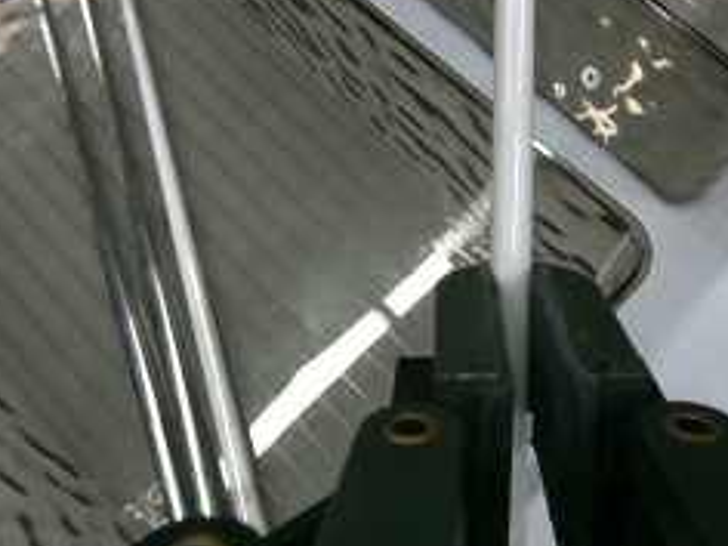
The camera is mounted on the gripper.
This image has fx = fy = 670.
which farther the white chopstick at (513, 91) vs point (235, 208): point (235, 208)
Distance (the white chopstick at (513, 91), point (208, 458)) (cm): 17.1
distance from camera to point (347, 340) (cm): 22.5
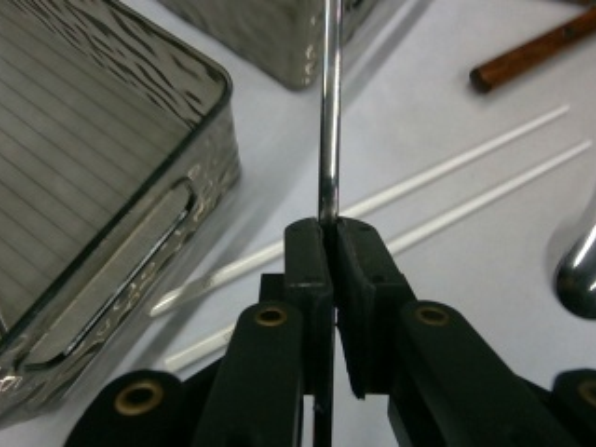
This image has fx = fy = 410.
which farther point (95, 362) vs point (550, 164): point (550, 164)
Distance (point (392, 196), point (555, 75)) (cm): 12.5
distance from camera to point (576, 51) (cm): 23.8
